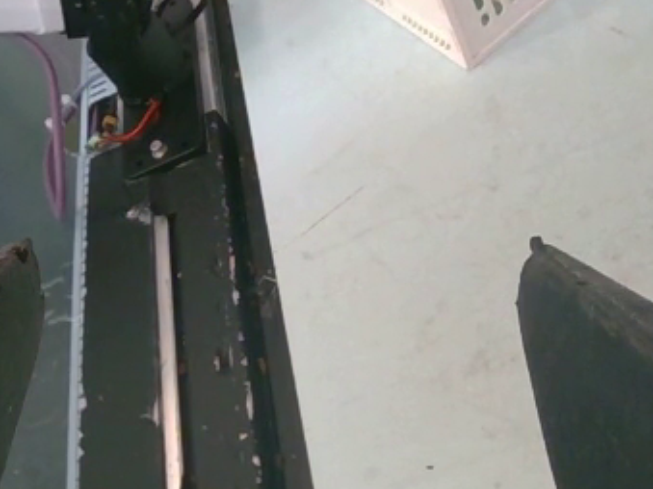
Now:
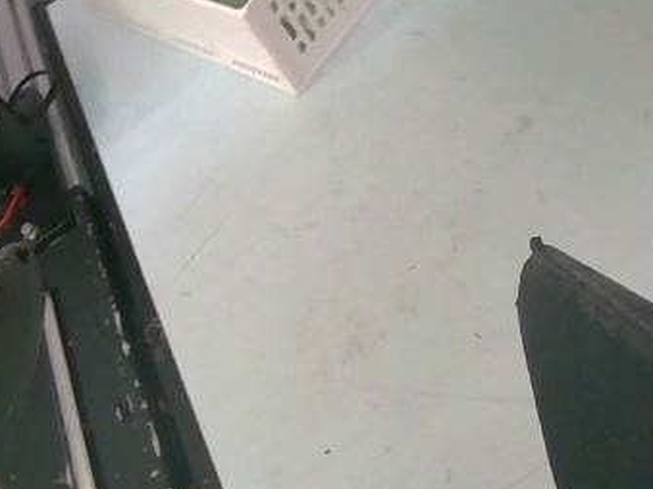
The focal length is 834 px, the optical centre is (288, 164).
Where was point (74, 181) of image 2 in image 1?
[211, 106]
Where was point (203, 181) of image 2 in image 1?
[346, 139]
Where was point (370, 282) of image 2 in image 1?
[511, 296]
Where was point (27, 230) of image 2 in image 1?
[156, 147]
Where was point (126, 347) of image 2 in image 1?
[235, 296]
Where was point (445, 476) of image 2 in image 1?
out of view
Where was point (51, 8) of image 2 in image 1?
out of view
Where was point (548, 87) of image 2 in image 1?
out of view
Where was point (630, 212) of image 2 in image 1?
out of view
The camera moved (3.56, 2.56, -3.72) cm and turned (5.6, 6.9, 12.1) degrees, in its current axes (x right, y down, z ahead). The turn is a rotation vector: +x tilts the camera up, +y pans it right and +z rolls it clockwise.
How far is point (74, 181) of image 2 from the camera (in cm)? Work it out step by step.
Match in image 1: (211, 106)
Lens distortion: small
Corrected for the turn = (211, 106) rotated by (-5.6, -6.9, -12.1) degrees = (107, 215)
Disparity in y = 215 - 181 = 34 px
Pixels from centre = 215 - 164 = 51 px
Depth = (focal length · move down - pixels from centre · move ahead) / disparity = (834 · 2.56 - 51 · (-3.72)) / 34 = (2135.04 - (-189.72)) / 34 = 2324.76 / 34 = 68.4 cm
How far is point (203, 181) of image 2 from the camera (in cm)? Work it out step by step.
Match in image 1: (346, 139)
Lens distortion: small
Corrected for the turn = (346, 139) rotated by (-5.6, -6.9, -12.1) degrees = (248, 219)
Disparity in x = 248 - 203 = 45 px
Pixels from centre = 248 - 288 = -40 px
Depth = (focal length · move right - pixels from centre · move ahead) / disparity = (834 · 3.56 - (-40) · (-3.72)) / 45 = (2969.04 - 148.8) / 45 = 2820.24 / 45 = 62.7 cm
